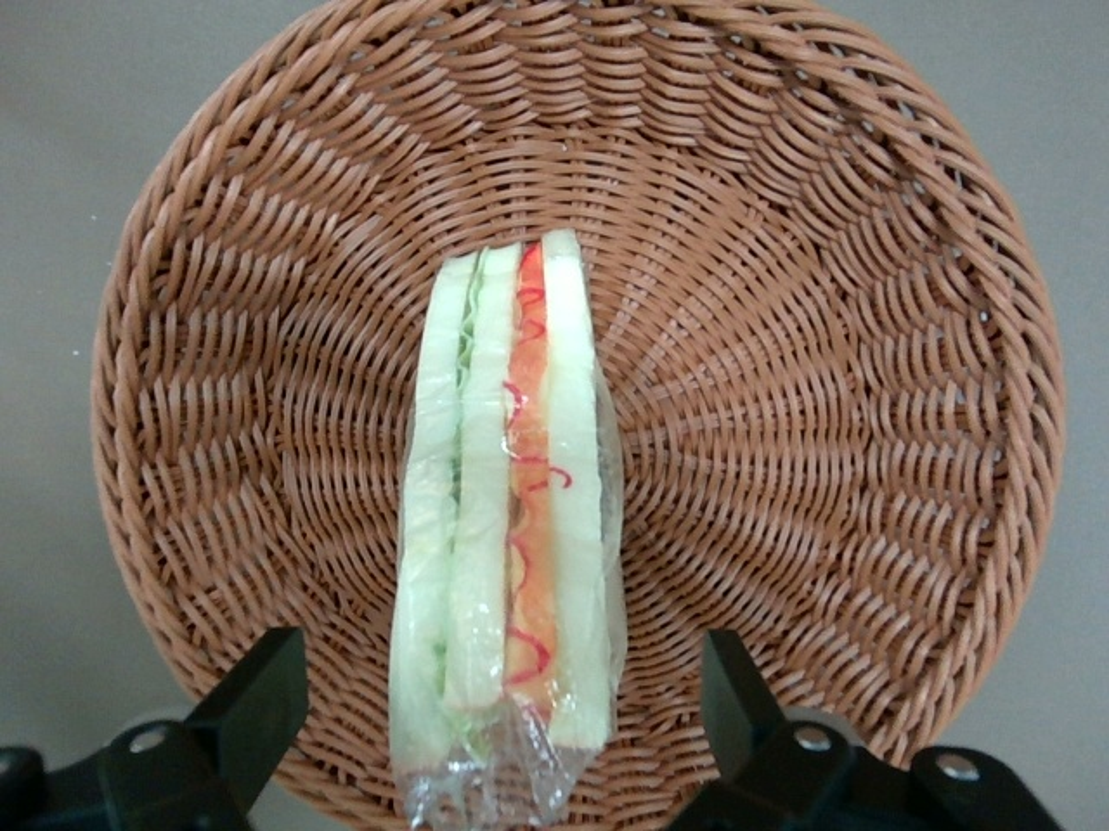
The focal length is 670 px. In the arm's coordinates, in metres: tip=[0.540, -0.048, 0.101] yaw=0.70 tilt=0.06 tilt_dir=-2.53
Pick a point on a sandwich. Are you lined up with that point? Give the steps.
Sandwich: pixel (512, 520)
Going straight down, the gripper lands at: (509, 639)
Error right in the image ≈ 0.001 m
Error up in the image ≈ 0.029 m
Image right, in the arm's axes = (cos(yaw), sin(yaw)) = (cos(0.70), sin(0.70)) = (0.765, 0.644)
Image up, in the arm's axes = (-sin(yaw), cos(yaw)) = (-0.644, 0.765)
Move = error right · image right + error up · image up = 0.001 · (0.765, 0.644) + 0.029 · (-0.644, 0.765) = (-0.018, 0.023) m
Goal = tip + move = (0.540, -0.048) + (-0.018, 0.023) = (0.522, -0.025) m
Length of the move = √((-0.018)² + 0.023²) = 0.029 m
Lined up (within 0.02 m)? 0.029 ≥ 0.02, so no
